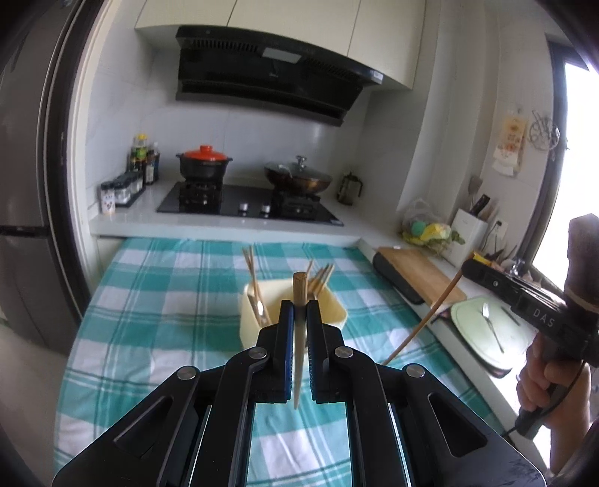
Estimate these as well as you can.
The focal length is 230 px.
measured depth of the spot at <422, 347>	49cm
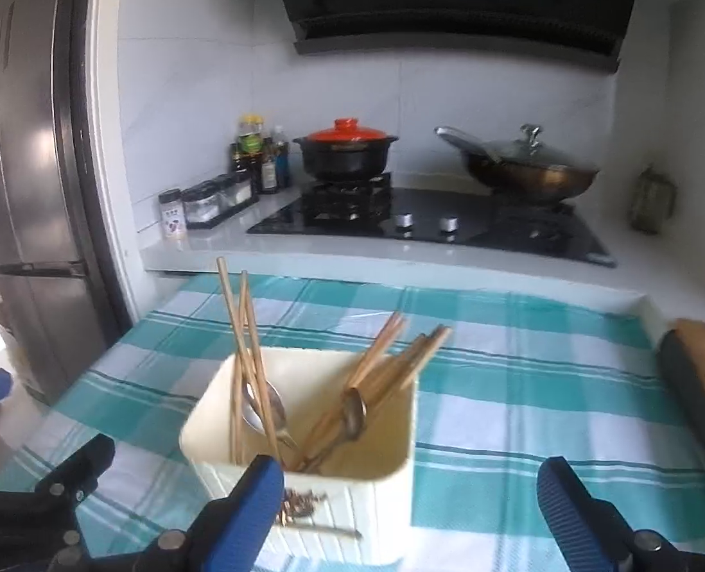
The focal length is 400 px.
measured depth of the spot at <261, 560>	26cm
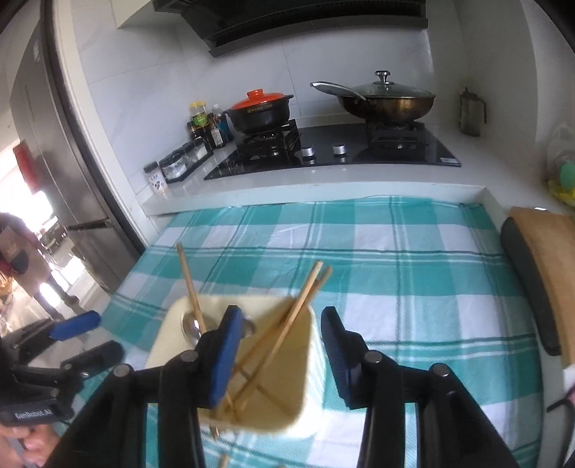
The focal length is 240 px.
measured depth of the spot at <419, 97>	47cm
